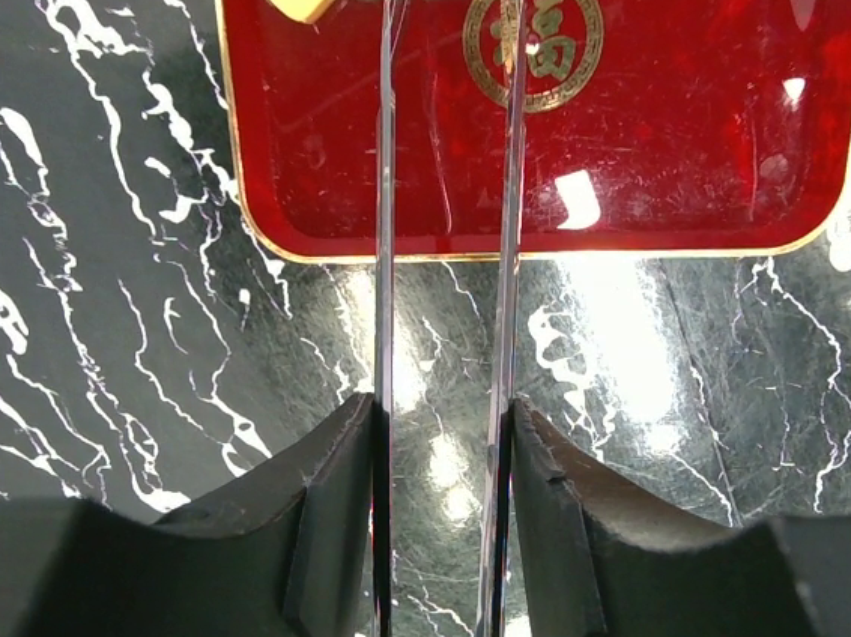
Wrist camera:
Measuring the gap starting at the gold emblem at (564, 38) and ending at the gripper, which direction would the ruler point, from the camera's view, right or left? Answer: left
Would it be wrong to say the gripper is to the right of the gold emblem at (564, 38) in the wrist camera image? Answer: yes
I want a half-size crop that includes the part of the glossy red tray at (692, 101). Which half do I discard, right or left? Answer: left
